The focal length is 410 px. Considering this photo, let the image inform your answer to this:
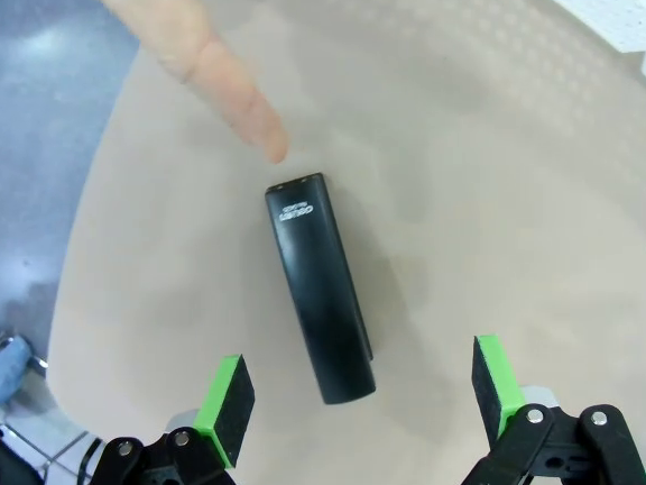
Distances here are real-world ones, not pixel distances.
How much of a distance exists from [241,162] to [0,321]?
5.353ft

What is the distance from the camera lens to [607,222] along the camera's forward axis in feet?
0.778

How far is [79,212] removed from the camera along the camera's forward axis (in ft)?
0.760

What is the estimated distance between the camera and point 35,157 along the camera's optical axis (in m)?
1.107

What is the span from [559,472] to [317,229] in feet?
0.473

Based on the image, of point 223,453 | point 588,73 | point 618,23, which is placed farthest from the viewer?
point 588,73

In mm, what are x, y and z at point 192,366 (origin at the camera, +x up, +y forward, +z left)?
(-83, 254, 87)

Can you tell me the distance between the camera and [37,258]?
3.868ft

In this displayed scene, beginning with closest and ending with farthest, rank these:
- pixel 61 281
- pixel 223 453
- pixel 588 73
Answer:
pixel 223 453 < pixel 588 73 < pixel 61 281

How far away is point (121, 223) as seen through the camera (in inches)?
9.19

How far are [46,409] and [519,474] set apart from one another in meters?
1.812

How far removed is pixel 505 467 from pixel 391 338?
18.0 cm

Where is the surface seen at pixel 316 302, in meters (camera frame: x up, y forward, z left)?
(-0.028, 0.191, 0.003)

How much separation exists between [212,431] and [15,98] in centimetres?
152.0

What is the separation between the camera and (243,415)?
0.127 m

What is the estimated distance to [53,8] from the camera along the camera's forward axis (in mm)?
997

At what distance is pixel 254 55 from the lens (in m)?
0.215

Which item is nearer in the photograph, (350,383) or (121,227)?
(350,383)

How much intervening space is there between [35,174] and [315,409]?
1.335 m

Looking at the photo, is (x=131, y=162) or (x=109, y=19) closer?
(x=131, y=162)

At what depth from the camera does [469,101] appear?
0.726ft

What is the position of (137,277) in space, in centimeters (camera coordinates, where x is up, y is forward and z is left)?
(-2.3, 24.1, 11.8)

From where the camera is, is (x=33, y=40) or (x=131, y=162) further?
(x=33, y=40)
